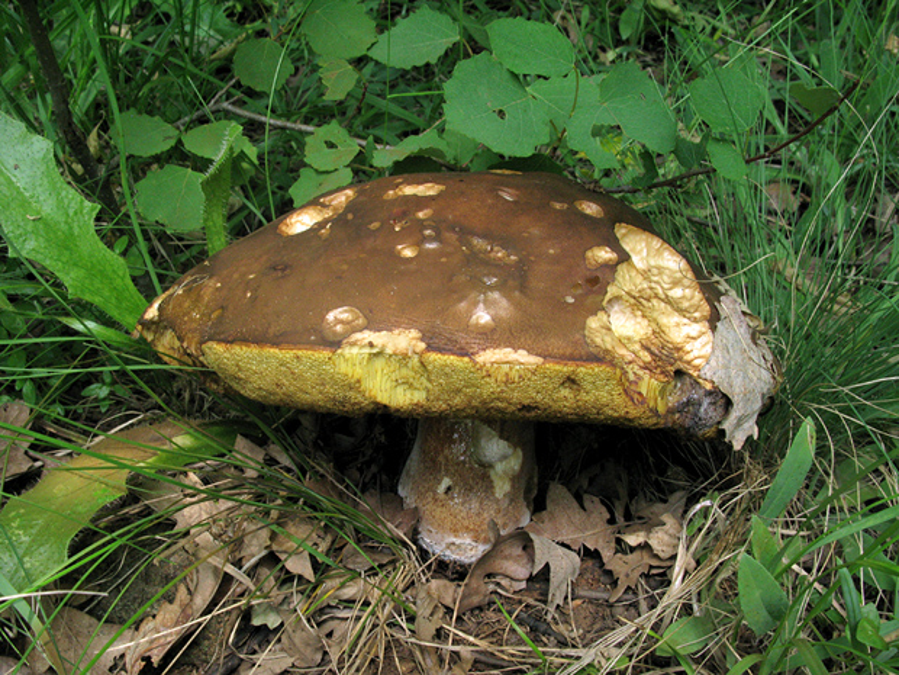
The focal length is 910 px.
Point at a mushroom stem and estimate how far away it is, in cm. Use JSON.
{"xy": [469, 484], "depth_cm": 32.6}
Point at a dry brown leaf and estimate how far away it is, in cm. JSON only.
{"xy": [574, 521], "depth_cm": 33.5}
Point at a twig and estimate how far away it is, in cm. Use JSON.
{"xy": [748, 161], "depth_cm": 32.5}
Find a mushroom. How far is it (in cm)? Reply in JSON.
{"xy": [469, 328], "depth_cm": 25.0}
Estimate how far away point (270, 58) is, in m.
0.378
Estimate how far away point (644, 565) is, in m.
0.319
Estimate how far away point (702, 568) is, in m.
0.296
